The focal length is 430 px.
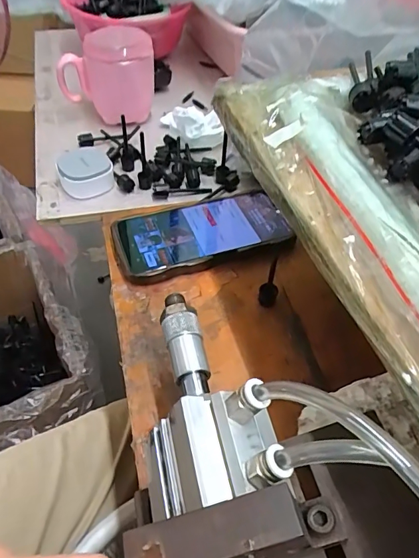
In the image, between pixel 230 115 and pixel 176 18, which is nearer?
pixel 230 115

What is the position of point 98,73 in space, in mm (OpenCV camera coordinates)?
(-130, -240, 512)

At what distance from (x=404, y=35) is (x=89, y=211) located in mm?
314

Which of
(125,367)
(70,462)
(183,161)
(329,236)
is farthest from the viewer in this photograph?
(183,161)

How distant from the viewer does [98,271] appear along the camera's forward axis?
1.28 meters

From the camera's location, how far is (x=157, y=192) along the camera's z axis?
0.46m

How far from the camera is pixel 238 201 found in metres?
0.44

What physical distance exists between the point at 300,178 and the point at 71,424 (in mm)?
362

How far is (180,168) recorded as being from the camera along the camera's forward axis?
474mm

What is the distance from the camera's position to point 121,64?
48.3cm

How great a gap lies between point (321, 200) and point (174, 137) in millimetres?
319

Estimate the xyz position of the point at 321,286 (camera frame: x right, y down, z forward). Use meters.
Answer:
(0.097, 0.007, 0.378)

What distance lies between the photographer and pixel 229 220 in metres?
0.42

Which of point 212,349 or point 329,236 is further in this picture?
point 212,349

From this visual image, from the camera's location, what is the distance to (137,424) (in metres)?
0.30

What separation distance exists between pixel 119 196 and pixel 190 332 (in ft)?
0.82

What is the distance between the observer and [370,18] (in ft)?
1.09

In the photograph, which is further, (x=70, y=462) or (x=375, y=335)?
(x=70, y=462)

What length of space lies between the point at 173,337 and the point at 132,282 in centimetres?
12.7

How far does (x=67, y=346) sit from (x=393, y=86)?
53.3cm

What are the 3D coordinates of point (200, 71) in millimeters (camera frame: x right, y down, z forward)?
(-14, -328, 694)

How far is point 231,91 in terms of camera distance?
32.8 centimetres

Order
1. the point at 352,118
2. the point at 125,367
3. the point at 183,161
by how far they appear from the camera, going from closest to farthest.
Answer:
1. the point at 352,118
2. the point at 125,367
3. the point at 183,161
